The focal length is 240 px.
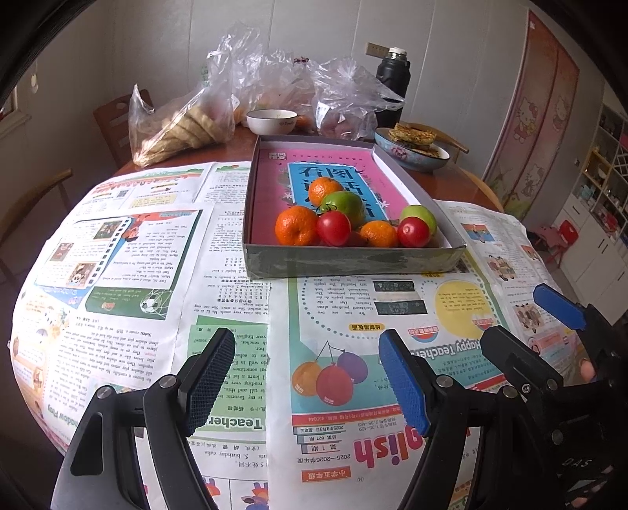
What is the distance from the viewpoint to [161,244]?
0.227m

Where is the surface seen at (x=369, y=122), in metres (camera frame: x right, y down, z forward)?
(0.140, -0.339, 0.477)

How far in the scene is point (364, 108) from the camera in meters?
0.422

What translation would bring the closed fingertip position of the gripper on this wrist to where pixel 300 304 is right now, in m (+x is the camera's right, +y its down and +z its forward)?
(-0.007, -0.005, 0.068)

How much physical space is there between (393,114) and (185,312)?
0.735 meters

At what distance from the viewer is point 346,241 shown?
0.196m

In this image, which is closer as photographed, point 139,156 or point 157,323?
point 157,323

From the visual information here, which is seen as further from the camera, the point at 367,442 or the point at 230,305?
the point at 230,305

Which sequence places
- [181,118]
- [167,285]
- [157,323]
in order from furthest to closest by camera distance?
[181,118]
[167,285]
[157,323]

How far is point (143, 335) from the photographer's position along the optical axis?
0.157 metres

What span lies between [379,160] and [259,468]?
46.7cm

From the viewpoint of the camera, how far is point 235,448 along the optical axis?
0.115 m

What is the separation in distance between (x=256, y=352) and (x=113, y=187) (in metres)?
0.403

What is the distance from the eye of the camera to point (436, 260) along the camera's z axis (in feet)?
0.733

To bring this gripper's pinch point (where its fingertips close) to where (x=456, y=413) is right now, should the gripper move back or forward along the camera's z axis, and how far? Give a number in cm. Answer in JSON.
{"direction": "back", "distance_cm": 7.7}

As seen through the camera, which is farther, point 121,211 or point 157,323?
point 121,211

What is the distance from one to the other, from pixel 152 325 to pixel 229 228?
13.5 centimetres

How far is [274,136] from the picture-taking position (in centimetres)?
38.8

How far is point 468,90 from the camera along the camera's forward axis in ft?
2.936

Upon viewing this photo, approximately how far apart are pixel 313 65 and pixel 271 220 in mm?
438

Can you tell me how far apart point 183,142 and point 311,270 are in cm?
39.8

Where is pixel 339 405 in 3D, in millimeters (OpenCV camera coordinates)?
(20, 92, 143)

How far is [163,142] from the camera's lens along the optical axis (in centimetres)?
36.3

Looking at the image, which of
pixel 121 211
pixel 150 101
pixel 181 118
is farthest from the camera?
pixel 150 101

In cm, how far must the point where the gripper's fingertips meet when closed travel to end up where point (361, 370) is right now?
6.4

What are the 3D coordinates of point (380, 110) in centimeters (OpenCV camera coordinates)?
(15.1, -33.8, 42.3)

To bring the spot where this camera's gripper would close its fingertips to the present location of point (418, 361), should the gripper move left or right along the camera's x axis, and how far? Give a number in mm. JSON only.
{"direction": "right", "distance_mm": 44}
